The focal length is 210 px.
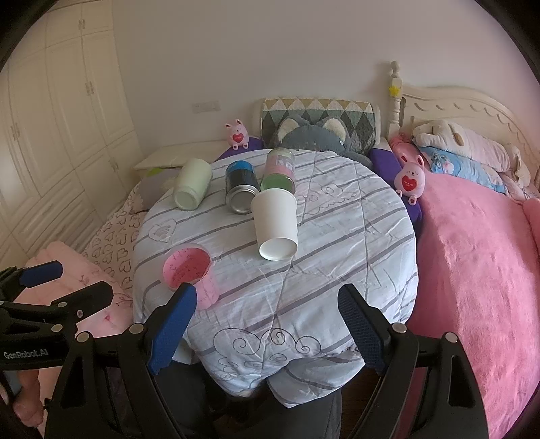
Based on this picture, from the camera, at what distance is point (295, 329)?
0.215m

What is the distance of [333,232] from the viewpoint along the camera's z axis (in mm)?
319

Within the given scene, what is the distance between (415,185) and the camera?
21.60 inches

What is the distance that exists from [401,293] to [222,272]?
10.31 inches

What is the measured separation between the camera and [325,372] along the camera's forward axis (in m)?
0.236

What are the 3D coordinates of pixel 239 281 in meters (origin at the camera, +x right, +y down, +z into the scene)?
(-0.037, 0.067, 0.272)

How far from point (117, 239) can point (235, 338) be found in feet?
3.998

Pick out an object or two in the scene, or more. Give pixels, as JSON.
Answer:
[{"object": "pink blanket", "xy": [472, 269]}]

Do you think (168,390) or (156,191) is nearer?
(168,390)

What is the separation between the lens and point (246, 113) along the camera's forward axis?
130.1 cm

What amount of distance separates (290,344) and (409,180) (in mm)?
636

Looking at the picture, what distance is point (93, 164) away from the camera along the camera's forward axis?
4.225ft

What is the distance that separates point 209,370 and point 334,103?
1.282 meters

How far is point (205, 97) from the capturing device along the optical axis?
4.222ft

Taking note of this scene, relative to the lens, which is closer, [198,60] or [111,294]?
[111,294]

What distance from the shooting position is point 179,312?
9.0 cm

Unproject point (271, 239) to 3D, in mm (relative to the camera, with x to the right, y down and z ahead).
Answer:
(6, 10, 260)

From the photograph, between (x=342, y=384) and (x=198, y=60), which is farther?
(x=198, y=60)
